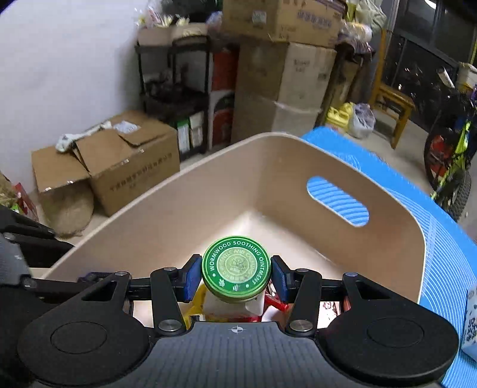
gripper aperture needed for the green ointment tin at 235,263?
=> 39 mm
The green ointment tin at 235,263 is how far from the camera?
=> 125 mm
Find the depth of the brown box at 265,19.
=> 513 mm
